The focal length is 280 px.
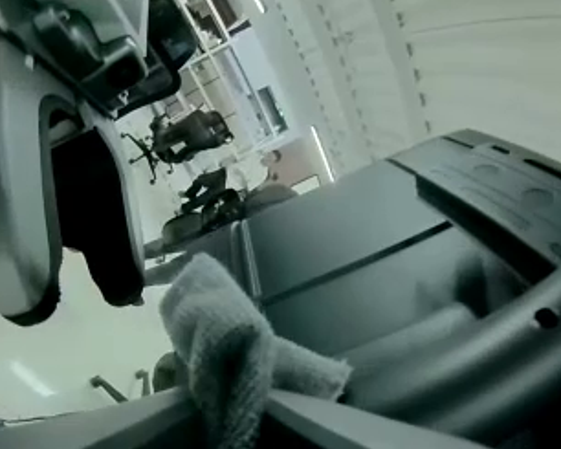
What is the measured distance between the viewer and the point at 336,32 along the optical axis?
129.05 inches

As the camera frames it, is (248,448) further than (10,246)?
Yes

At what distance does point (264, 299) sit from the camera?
360mm

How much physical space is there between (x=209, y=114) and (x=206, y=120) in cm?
7.3

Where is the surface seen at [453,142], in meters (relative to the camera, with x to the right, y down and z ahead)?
(0.362, -0.172, 0.538)

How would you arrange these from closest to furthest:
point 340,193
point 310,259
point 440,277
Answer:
1. point 440,277
2. point 310,259
3. point 340,193

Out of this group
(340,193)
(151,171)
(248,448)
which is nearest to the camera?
(248,448)

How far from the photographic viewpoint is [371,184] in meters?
0.511

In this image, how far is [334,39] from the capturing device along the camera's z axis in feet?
11.302

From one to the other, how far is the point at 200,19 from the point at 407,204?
563.0 cm

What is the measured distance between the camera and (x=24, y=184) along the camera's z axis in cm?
5.9

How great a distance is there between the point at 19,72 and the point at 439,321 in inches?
12.08

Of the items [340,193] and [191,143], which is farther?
[191,143]

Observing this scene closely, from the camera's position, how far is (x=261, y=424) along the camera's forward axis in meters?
0.078

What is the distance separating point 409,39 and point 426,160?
8.000 feet

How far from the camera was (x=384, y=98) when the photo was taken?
3.108 metres

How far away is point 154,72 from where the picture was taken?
3.594 feet

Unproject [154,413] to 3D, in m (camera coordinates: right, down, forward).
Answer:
(-0.037, 0.058, 0.068)

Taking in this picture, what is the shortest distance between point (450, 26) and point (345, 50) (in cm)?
187.5

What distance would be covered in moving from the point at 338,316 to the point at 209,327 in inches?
9.43

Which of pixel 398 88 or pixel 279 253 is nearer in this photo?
pixel 279 253

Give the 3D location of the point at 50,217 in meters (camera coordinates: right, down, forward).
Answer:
(-0.071, -0.004, 0.068)

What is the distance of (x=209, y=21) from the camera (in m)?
4.381
